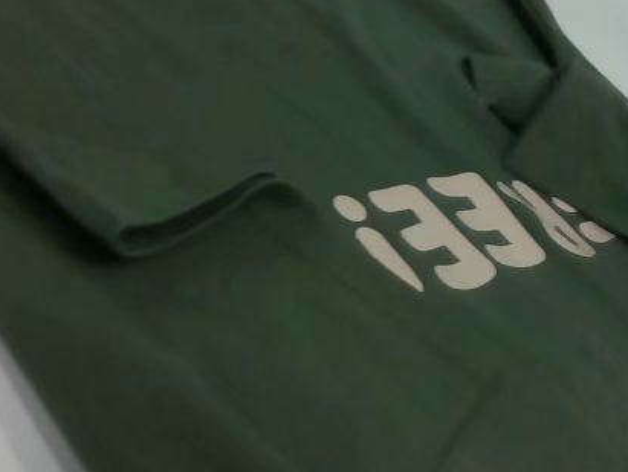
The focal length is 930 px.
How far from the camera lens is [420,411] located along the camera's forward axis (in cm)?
28.2

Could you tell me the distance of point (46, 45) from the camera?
13.11 inches

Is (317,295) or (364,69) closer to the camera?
(317,295)

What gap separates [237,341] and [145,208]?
0.046m

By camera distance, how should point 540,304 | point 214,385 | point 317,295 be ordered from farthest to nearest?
point 540,304
point 317,295
point 214,385

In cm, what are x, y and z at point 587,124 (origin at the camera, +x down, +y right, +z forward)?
(-5.2, 12.9, 44.3)

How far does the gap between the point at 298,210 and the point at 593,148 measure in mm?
185

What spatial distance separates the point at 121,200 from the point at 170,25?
0.147 metres

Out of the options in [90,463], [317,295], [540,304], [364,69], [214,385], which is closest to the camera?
[90,463]

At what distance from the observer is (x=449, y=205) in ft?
1.264

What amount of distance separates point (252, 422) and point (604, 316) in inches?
7.44

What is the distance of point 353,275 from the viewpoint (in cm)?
31.6

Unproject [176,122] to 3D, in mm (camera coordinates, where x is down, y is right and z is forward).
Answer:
(-41, -49, 336)

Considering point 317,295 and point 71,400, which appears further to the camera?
point 317,295

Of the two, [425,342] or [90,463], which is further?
[425,342]

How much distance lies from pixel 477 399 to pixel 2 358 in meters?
0.149

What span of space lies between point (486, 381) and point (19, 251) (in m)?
0.155

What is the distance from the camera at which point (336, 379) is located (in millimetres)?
274

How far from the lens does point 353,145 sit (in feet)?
1.261

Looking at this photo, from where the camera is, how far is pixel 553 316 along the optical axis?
36.0 cm

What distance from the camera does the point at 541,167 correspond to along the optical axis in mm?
437

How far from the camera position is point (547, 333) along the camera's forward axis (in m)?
0.349

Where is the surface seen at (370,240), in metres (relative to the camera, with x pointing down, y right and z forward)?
(0.002, 0.021, 0.338)
